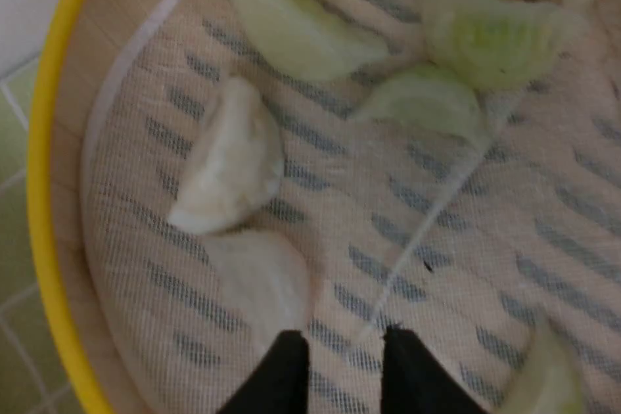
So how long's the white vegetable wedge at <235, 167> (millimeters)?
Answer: 47 mm
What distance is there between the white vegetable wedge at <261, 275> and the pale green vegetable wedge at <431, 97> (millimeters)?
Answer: 83 mm
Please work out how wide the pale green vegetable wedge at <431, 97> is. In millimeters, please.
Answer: 21 mm
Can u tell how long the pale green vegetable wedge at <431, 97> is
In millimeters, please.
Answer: 36 mm
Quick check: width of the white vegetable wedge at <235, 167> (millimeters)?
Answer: 29 mm
